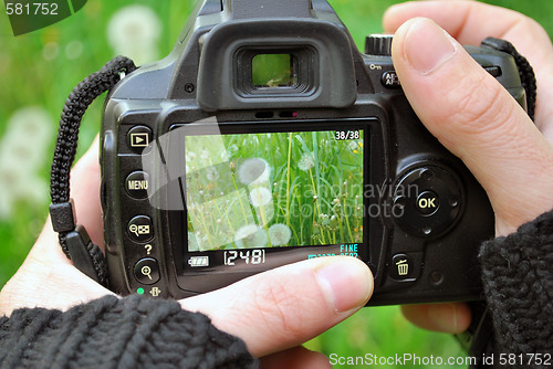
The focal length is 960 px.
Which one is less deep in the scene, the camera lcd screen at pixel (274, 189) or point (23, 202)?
The closer one is the camera lcd screen at pixel (274, 189).
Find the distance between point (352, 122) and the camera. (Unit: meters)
It's about 0.275 meters away.
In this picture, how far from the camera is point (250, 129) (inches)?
Somewhere near 10.7 inches.
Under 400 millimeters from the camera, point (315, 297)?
yes
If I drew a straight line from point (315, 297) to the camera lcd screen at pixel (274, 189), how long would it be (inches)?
approx 1.4 inches
